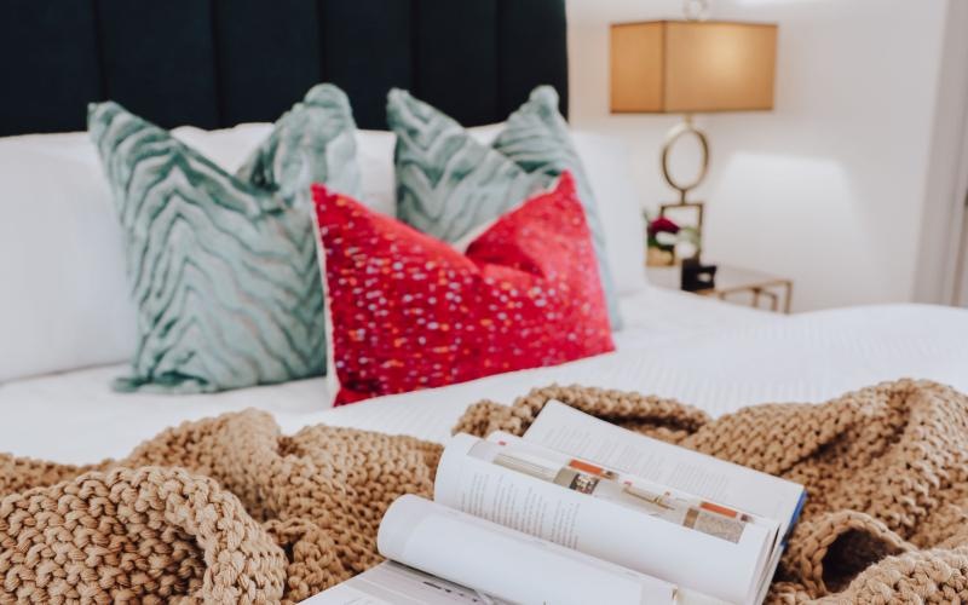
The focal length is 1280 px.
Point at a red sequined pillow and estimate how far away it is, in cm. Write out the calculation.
Position in the image: (459, 297)
Opposite edges: (328, 306), (599, 284)
Size in the image = √((599 − 328)² + (306 − 284)²) = 272 px
Physical size ≈ 40.4 cm
Distance = focal length × physical size / size in the image = 1280 × 40.4 / 272 = 190.1 cm
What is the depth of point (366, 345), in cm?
187.5
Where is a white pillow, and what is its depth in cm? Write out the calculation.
Position in the image: (616, 207)
Opposite edges: (595, 133), (637, 291)
Size in the image = √((637 − 595)² + (291 − 133)²) = 163 px
Physical size ≈ 31.7 cm
Distance = focal length × physical size / size in the image = 1280 × 31.7 / 163 = 248.9 cm
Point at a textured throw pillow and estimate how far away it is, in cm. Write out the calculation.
Position in the image: (226, 247)
Opposite edges: (205, 390), (313, 87)
Size in the image = √((313 − 205)² + (390 − 87)²) = 322 px
Physical size ≈ 48.9 cm
Distance = focal length × physical size / size in the image = 1280 × 48.9 / 322 = 194.4 cm
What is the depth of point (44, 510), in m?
1.303
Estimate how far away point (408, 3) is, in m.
2.591
